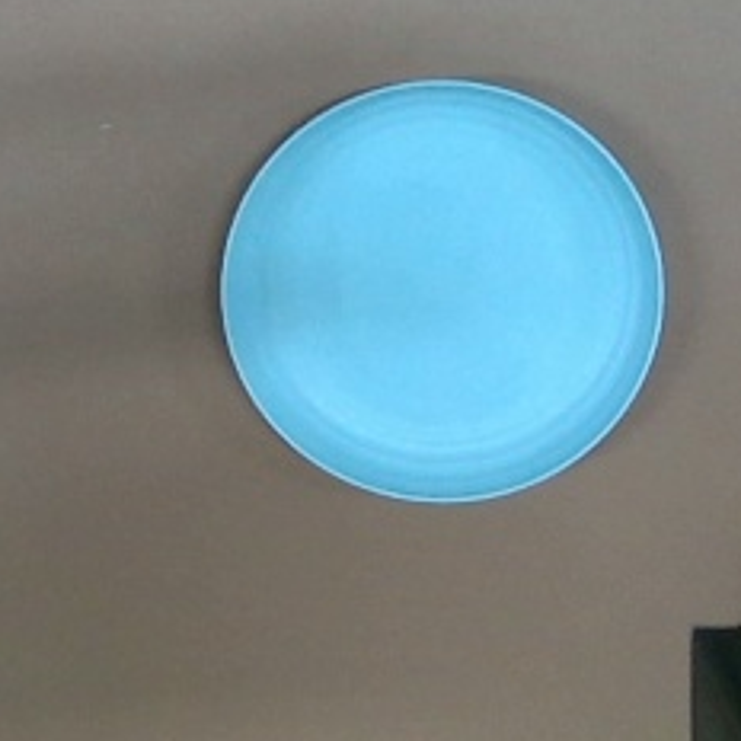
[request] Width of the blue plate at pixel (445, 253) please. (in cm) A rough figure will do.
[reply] 20
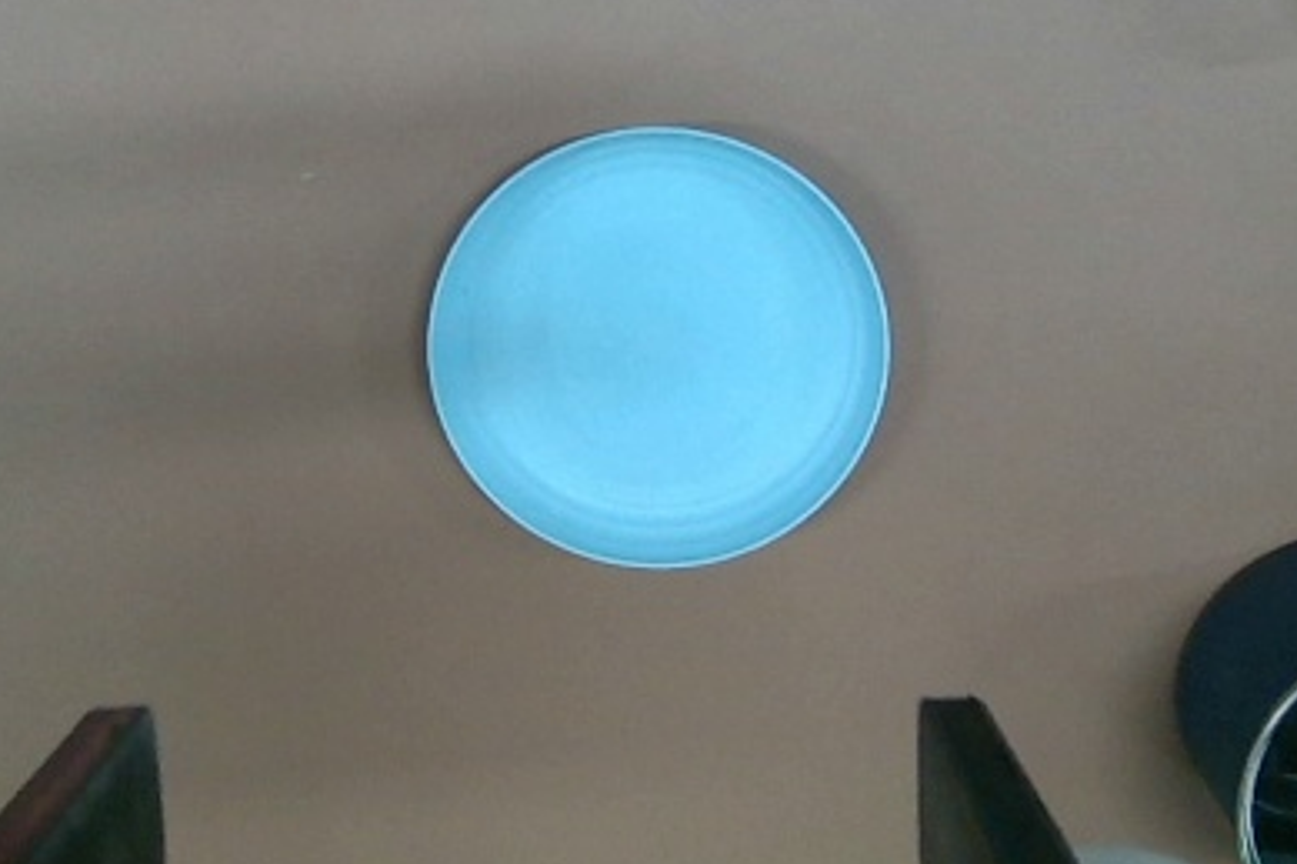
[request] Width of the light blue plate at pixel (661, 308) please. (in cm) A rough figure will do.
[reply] 20
